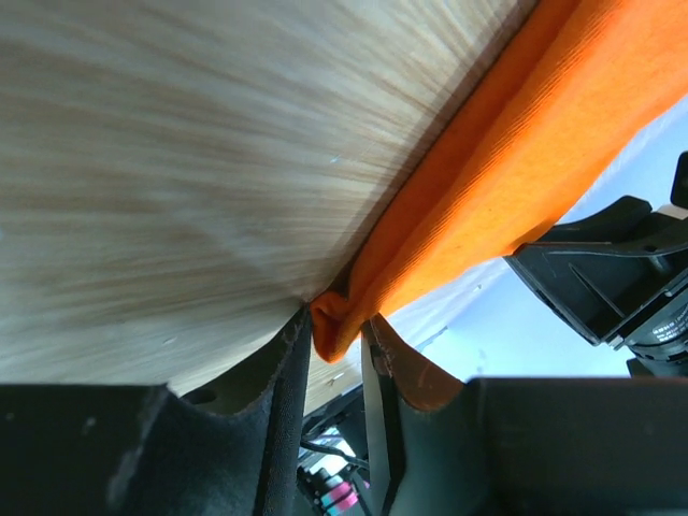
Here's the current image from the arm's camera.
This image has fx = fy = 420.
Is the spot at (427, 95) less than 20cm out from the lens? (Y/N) Y
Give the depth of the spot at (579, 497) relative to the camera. 2.9cm
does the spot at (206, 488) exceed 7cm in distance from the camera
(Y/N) N
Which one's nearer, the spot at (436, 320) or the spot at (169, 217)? The spot at (169, 217)
